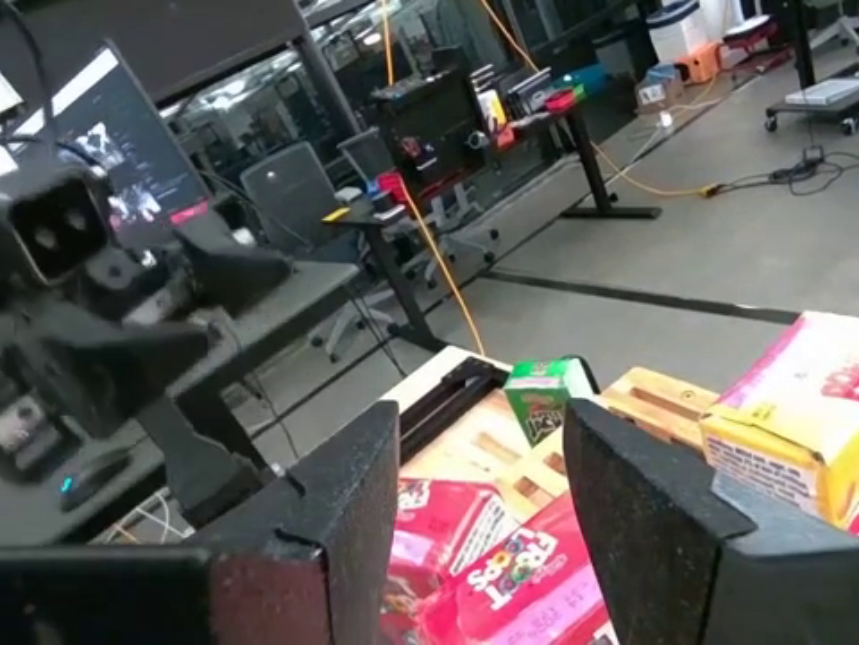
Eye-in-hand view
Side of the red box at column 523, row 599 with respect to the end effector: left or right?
right
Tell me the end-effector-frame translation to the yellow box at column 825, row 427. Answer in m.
0.11 meters right; 0.03 meters down; 0.05 meters forward
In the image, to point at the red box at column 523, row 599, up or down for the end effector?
down
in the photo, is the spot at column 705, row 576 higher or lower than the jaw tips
lower
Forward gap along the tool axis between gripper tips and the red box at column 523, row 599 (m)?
0.03 meters
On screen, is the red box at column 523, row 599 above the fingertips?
no
